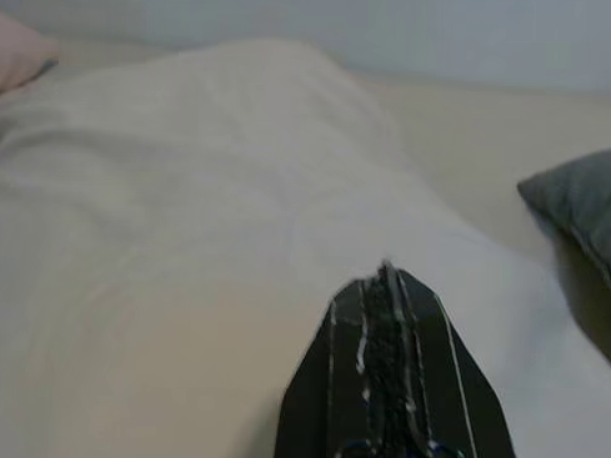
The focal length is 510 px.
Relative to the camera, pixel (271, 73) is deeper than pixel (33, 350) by 215 millimeters.
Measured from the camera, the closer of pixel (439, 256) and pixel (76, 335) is pixel (76, 335).
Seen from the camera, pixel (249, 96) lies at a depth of 359 millimeters.
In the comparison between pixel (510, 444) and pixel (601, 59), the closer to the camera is pixel (510, 444).
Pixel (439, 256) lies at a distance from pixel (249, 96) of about 194 millimeters.
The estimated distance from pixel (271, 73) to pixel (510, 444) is 378 millimeters.
